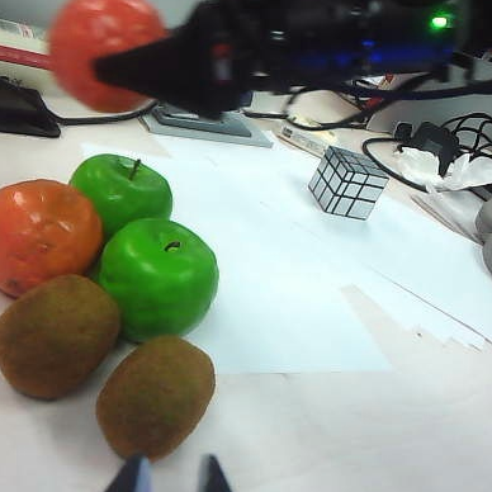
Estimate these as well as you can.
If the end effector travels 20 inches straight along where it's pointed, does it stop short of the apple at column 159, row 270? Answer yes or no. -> no
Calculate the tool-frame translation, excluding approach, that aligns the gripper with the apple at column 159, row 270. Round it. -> 1 inch left, 4 inches down
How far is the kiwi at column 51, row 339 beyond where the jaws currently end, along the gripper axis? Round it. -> 7 inches
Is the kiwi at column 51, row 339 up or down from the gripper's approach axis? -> down
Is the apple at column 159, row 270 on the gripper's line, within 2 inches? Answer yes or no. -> no
